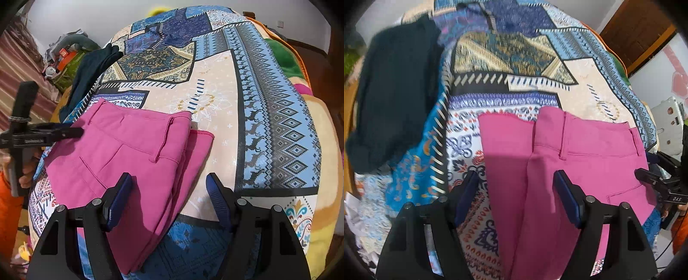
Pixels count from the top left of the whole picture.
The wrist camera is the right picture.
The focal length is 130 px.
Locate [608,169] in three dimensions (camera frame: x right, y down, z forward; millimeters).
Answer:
(110, 37, 128)

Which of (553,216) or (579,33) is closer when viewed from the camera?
(553,216)

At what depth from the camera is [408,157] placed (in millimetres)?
139

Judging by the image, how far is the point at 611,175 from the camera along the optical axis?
125 mm

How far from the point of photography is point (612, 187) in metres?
0.12

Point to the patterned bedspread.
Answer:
(516,64)

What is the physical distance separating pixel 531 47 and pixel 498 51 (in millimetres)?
106

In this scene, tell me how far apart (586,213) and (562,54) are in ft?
1.11

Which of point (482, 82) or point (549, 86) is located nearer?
point (482, 82)

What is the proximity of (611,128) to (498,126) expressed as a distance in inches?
6.28

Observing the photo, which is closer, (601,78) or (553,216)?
(553,216)

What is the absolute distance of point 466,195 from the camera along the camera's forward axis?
0.263 feet

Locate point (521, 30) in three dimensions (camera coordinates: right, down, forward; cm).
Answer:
(1.4, -31.1, 28.6)

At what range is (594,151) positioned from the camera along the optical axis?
0.13 metres

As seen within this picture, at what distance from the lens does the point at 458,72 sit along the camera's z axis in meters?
0.15

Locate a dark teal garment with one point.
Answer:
(395,97)

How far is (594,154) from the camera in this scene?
13.3cm

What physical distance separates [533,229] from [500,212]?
3.3 cm

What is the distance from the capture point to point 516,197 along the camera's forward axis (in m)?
0.11
